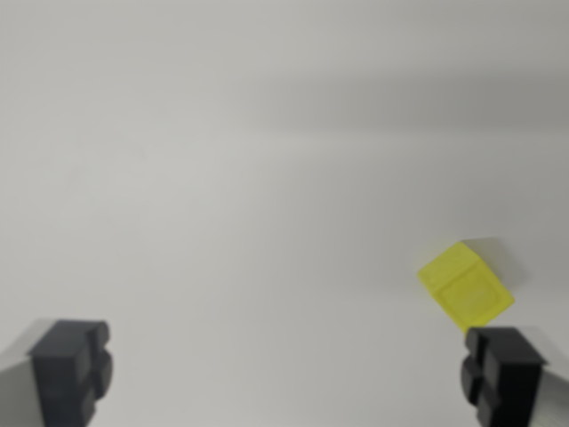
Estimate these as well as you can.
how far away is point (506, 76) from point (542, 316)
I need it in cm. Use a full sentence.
Point (542, 316) and point (506, 76) are 23.5 cm apart.
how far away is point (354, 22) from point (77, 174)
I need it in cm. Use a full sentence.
Point (77, 174) and point (354, 22) are 30.0 cm apart.
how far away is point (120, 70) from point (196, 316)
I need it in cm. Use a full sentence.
Point (196, 316) and point (120, 70) are 25.3 cm apart.
